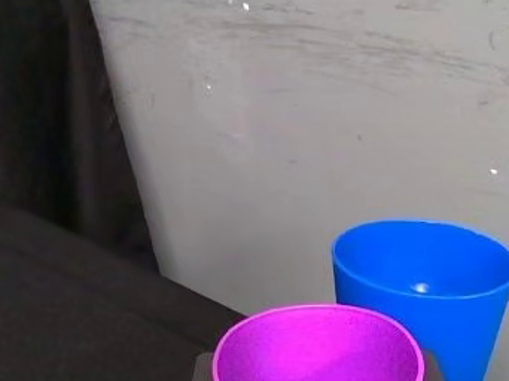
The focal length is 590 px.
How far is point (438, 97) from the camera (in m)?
0.58
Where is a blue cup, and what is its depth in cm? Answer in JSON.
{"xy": [450, 316], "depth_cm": 18.9}
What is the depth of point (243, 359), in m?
0.16
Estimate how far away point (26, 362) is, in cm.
43.2
